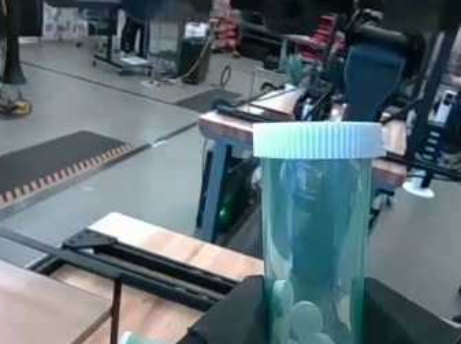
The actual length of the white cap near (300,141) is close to 2.7 centimeters.
